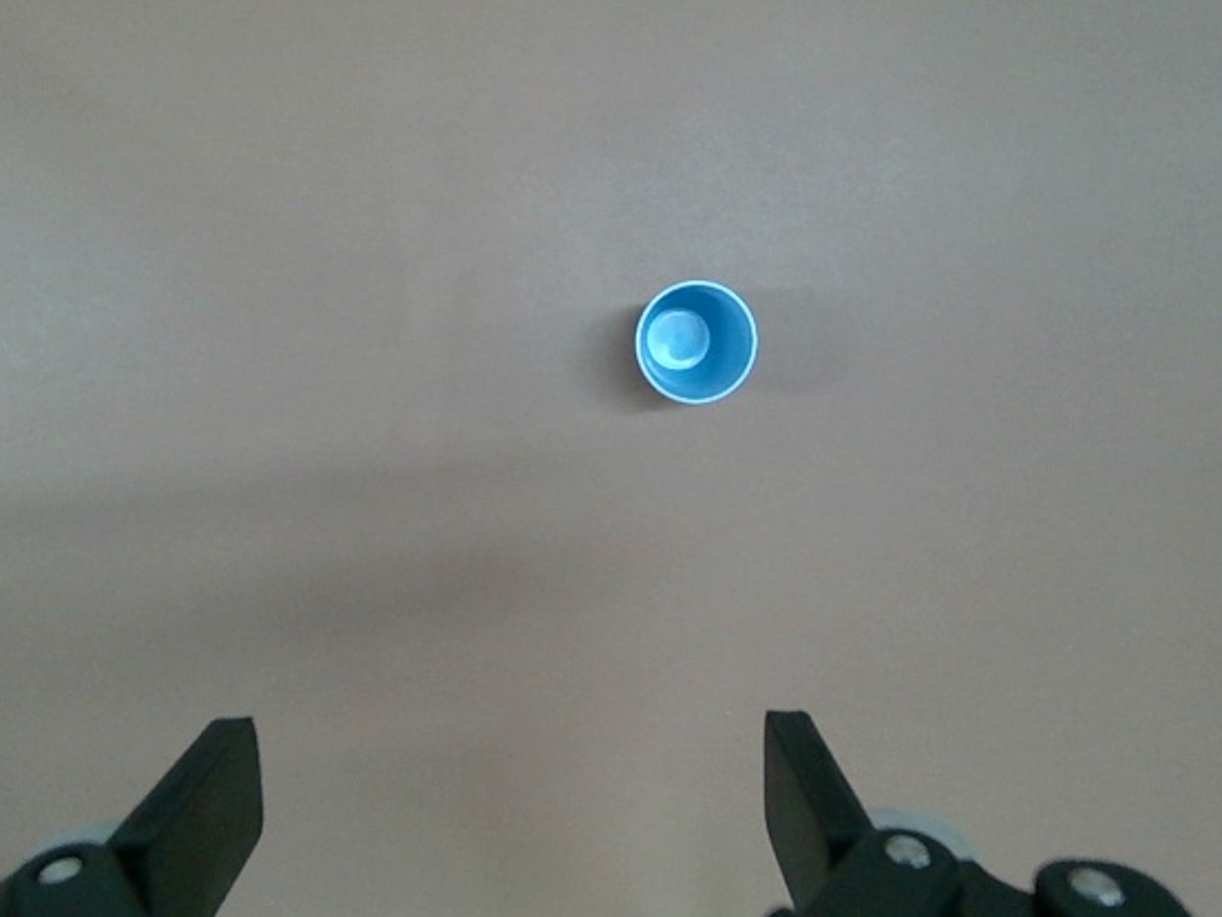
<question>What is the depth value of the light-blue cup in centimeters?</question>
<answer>65.4</answer>
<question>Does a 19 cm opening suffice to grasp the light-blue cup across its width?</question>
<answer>Yes.</answer>
